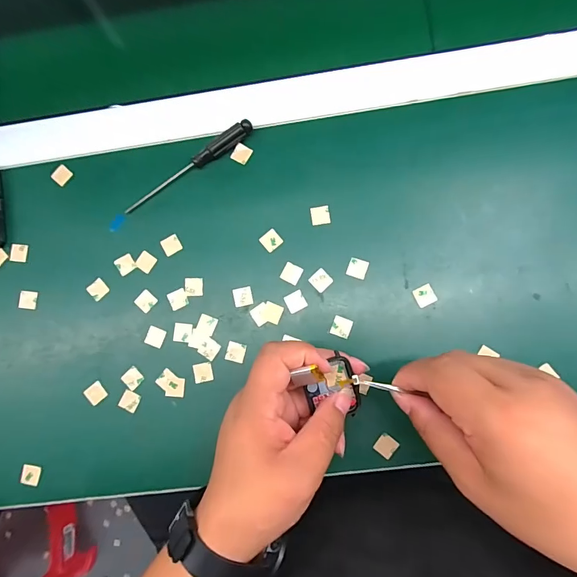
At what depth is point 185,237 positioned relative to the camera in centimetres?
33.4

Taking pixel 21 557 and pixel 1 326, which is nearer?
pixel 1 326

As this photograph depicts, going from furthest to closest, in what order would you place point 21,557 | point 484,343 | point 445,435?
point 21,557 > point 484,343 > point 445,435

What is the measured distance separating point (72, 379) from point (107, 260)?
10.7 cm

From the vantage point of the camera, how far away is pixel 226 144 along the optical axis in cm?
32.8

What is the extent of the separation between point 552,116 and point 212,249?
1.040 feet

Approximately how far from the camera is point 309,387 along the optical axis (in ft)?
0.88

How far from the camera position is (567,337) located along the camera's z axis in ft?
0.98

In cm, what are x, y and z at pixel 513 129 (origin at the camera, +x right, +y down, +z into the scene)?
(19.5, -13.8, 32.8)

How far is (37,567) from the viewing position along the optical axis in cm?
106.9

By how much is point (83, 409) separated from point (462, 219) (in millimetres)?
362

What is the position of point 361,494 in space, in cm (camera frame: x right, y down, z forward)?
(6.0, 17.0, 31.3)

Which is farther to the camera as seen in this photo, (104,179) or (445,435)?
(104,179)

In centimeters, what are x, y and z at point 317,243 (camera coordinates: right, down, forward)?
(2.5, -3.9, 32.3)

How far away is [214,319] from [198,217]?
9.2cm

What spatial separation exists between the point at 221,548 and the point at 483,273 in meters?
0.28

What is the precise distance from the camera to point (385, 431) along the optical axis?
0.994ft

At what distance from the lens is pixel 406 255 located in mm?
319

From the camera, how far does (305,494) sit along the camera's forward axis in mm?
234

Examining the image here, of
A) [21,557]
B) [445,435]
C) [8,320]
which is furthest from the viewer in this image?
[21,557]

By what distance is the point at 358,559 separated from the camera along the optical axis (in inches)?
10.05

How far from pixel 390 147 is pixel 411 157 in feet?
0.07

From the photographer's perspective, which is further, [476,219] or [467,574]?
[476,219]
